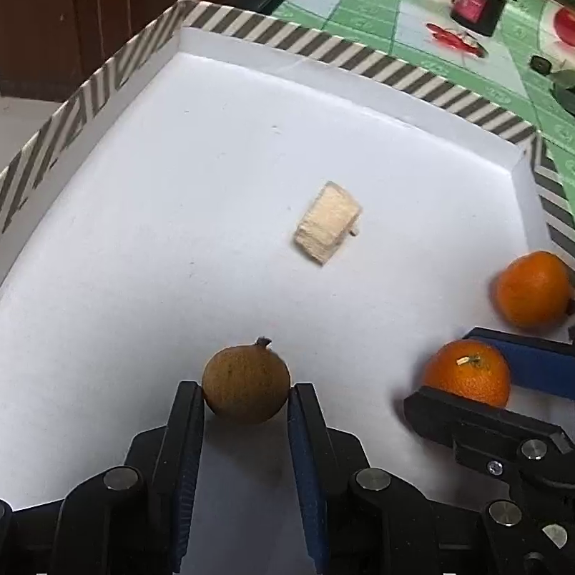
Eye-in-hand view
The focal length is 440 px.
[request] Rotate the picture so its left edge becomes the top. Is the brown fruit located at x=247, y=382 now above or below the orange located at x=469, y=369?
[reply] Above.
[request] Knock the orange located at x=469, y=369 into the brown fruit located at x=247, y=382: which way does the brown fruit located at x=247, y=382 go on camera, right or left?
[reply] Left.
